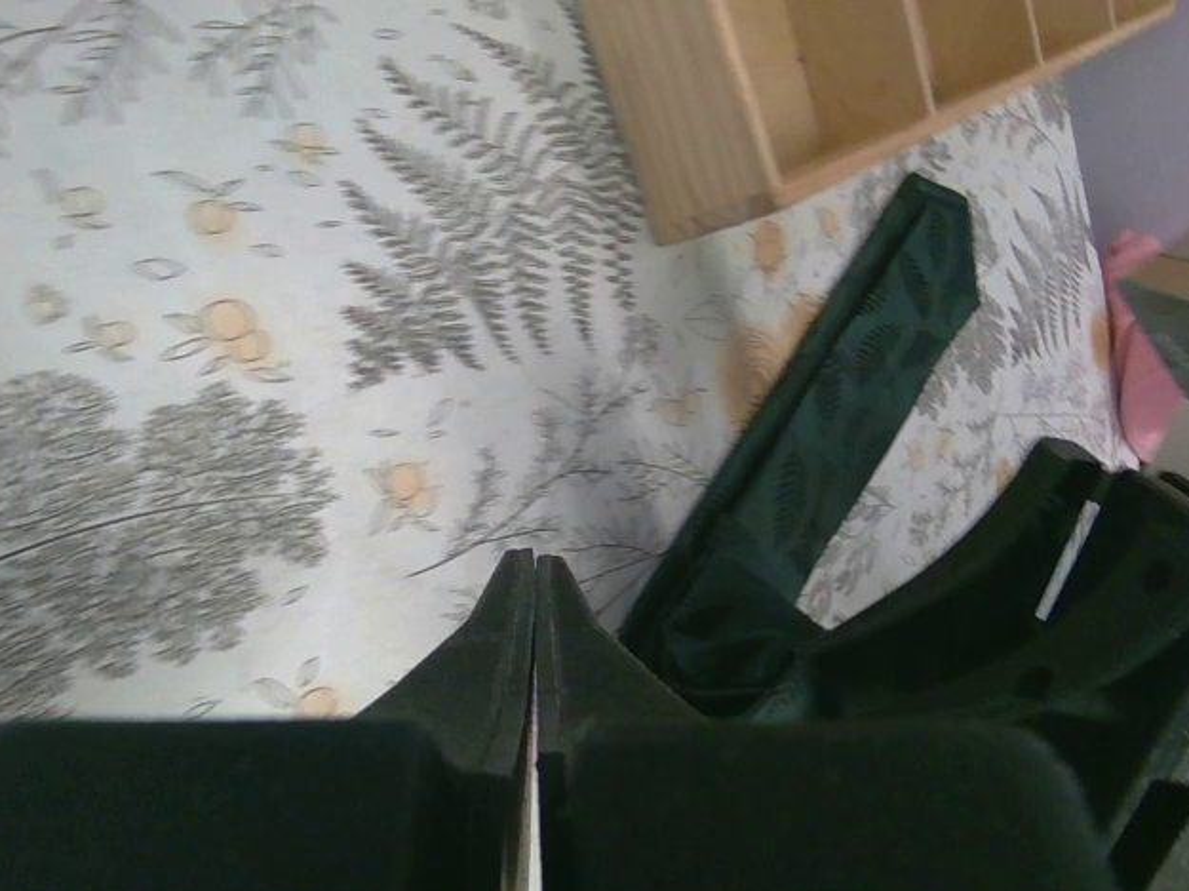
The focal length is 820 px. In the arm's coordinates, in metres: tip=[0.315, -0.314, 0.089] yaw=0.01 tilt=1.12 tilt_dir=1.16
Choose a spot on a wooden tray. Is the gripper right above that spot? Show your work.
Wooden tray: at (858, 71)
Where the gripper would land: (351, 560)
Error right in the picture ≈ 0.188 m
Error up in the picture ≈ 0.185 m
Picture right, in the arm's axes = (cos(yaw), sin(yaw)) = (cos(0.01), sin(0.01)) = (1.000, 0.010)
Picture up, in the arm's axes = (-sin(yaw), cos(yaw)) = (-0.010, 1.000)
Move = error right × picture right + error up × picture up = 0.188 × (1.000, 0.010) + 0.185 × (-0.010, 1.000) = (0.186, 0.187) m
New position = tip + move = (0.315, -0.314) + (0.186, 0.187) = (0.501, -0.127) m
Length of the move = √(0.186² + 0.187²) = 0.264 m
Lined up (within 0.02 m)? 0.264 ≥ 0.02, so no
